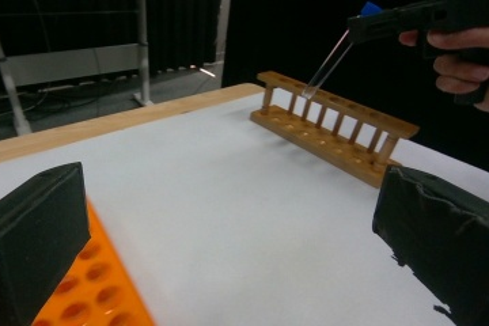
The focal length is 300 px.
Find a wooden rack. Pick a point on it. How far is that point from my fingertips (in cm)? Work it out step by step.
Where the fingertips would meet: pixel (227, 183), depth ≈ 11.4 cm
Wooden rack: pixel (357, 159), depth ≈ 42.5 cm
Forward = object depth − fingertip depth = 42.5 − 11.4 = 31.1 cm
Right of the fingertips ≈ 21.5 cm
Down from the fingertips ≈ -1.3 cm
Straight-line distance = √(forward² + right² + down²) = √(31.1² + 21.5² + (-1.3)²) = 37.8 cm
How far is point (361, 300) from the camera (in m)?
0.260
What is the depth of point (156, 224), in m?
0.316
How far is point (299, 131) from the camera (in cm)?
48.5
